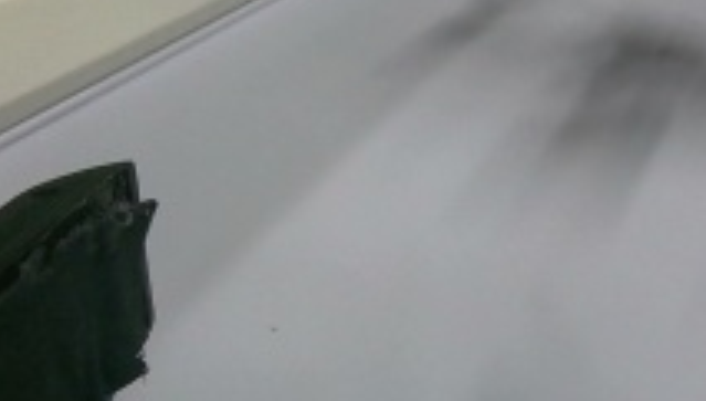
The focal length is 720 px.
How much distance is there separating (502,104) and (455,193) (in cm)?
6.6

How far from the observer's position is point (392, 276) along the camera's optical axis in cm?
22.5

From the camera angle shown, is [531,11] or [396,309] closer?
[396,309]

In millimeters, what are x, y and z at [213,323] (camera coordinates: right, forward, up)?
(-37, 204, -33)

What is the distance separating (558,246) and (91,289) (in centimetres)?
19.5

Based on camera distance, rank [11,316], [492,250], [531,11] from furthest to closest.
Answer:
[531,11], [492,250], [11,316]

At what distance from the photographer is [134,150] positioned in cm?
24.9

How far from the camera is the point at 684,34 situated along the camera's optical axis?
38.3 cm

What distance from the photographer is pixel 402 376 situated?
200 mm

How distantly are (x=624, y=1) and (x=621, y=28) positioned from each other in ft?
0.113

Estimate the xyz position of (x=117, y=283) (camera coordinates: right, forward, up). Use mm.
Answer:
(-25, 82, -9)

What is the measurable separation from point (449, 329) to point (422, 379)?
2.0 centimetres

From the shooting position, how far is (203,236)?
0.226 m

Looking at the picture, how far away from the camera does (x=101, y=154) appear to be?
0.808 ft

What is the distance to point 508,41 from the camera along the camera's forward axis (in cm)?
34.4

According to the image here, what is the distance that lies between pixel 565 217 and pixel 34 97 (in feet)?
0.605

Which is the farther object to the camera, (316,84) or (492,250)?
(316,84)

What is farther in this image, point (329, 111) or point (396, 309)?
point (329, 111)

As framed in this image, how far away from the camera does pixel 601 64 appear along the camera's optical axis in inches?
13.50

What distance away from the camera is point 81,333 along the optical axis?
76 millimetres

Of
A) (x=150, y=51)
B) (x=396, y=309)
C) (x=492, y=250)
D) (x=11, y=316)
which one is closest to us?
(x=11, y=316)

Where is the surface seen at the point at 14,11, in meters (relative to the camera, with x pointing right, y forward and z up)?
(-0.121, 0.271, 0.069)
